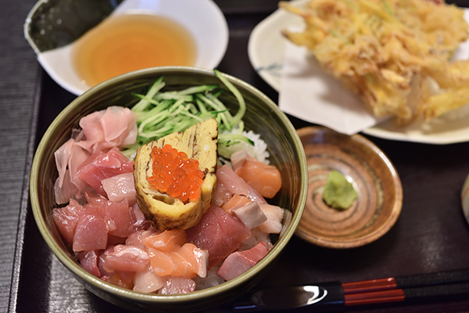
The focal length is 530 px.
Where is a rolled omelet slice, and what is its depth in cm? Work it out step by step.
Position in the image: (171, 205)
Edge pixels: (155, 226), (211, 118)
Size in pixels = sqrt((211 - 155)^2 + (226 - 118)^2) = 122 px
Actual size ≈ 6.5 cm
Distance = focal length * actual size / size in pixels = 530 * 6.5 / 122 = 28.2 cm
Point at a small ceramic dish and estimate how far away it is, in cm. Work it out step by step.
Position in the image: (363, 180)
Edge pixels: (334, 131), (358, 246)
Size in pixels = sqrt((358 - 334)^2 + (246 - 131)^2) = 117 px
Actual size ≈ 8.7 cm
Distance = focal length * actual size / size in pixels = 530 * 8.7 / 117 = 39.4 cm
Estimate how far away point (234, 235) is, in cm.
29.5
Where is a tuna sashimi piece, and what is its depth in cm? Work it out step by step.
Position in the image: (217, 234)
Edge pixels: (187, 239), (248, 228)
Size in pixels = sqrt((248 - 187)^2 + (239 - 228)^2) = 62 px
Actual size ≈ 3.4 cm
Distance = focal length * actual size / size in pixels = 530 * 3.4 / 62 = 29.1 cm
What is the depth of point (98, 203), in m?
0.303
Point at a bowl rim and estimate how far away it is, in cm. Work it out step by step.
Position in the image: (159, 296)
Edge pixels: (30, 188), (304, 200)
Size in pixels = sqrt((304 - 30)^2 + (200 - 188)^2) = 274 px
Actual size ≈ 14.1 cm
Distance = focal length * actual size / size in pixels = 530 * 14.1 / 274 = 27.3 cm
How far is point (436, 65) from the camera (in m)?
0.426
